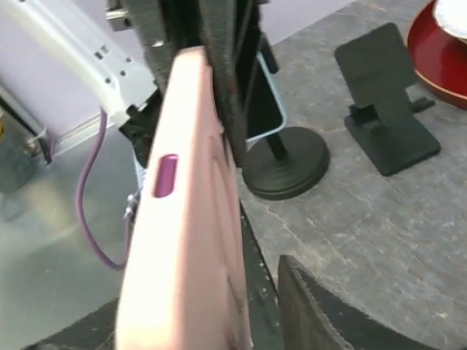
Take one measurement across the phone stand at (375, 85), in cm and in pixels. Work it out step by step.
True size ≈ 14.7 cm
Edges: (354, 40), (413, 164)
Size in pixels = √((413 - 354)² + (164 - 40)²) = 137 px
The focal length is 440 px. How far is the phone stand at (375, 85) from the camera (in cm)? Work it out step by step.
Distance from the camera = focal length × true size / size in pixels = 440 × 14.7 / 137 = 47.2 cm
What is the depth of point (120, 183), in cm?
66.4
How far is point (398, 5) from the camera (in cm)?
67.8
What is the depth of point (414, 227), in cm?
43.2
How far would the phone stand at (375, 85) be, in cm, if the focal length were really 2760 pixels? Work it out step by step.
Distance from the camera = focal length × true size / size in pixels = 2760 × 14.7 / 137 = 296.1 cm
